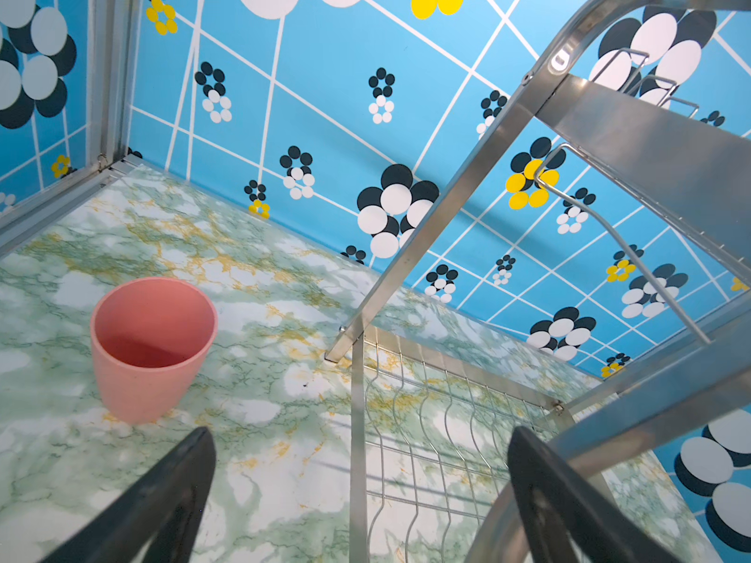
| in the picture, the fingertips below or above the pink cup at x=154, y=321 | below |
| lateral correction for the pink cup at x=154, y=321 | left |
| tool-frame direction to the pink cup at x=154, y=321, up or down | down |
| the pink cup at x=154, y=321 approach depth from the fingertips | 16.3 centimeters |
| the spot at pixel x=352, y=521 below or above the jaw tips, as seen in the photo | below |
